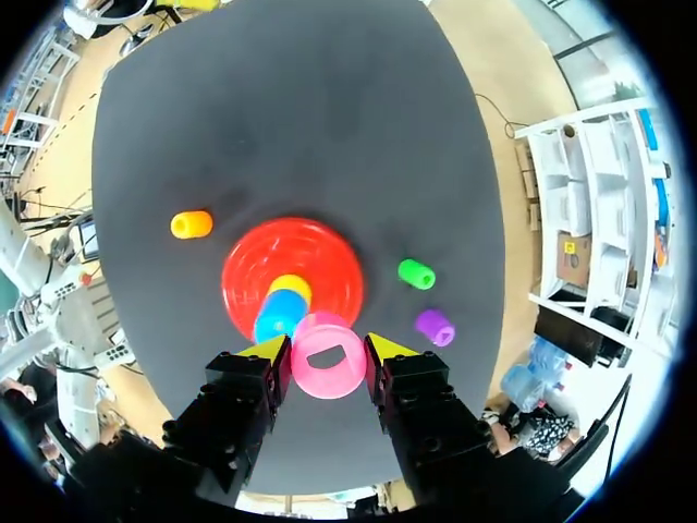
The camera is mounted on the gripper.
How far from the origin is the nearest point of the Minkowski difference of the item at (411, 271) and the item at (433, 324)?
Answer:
Approximately 57 millimetres
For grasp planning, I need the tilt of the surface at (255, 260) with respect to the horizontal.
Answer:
Approximately 4 deg
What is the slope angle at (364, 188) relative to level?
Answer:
Approximately 0 deg
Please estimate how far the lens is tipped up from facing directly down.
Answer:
Approximately 14 deg
